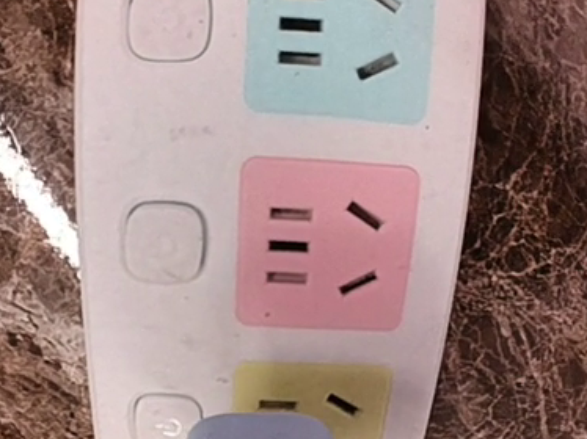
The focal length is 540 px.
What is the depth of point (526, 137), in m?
0.12
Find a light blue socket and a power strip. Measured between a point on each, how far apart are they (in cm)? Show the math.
Light blue socket: pixel (361, 30), depth ≈ 8.9 cm
Power strip: pixel (281, 50), depth ≈ 9.0 cm
Gap in the image plane ≈ 1.5 cm
Depth gap = 9.0 − 8.9 = 0.1 cm
Total distance = √(gap in the image plane² + depth gap²) = √(1.5² + 0.1²) = 1.5 cm
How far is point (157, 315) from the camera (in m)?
0.11
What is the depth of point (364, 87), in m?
0.09
